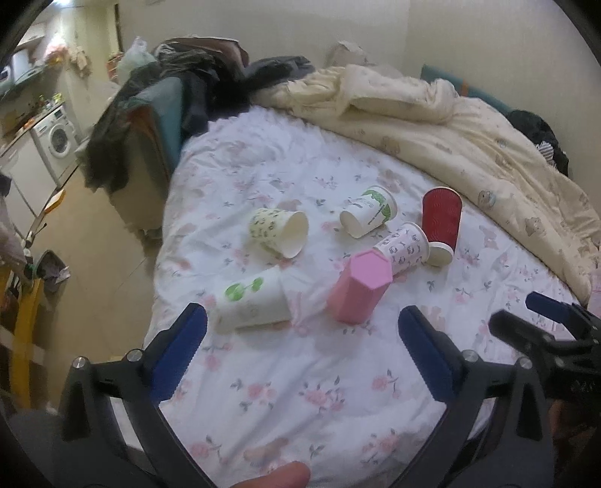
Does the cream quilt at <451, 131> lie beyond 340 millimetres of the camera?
Yep

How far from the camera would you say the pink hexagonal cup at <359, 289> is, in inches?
Roughly 9.3 inches from the viewpoint.

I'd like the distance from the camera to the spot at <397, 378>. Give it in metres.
Looks like 0.235 metres.

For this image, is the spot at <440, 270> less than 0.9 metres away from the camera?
Yep

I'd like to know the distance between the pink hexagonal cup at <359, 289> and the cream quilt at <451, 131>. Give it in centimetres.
I get 68.2 centimetres.

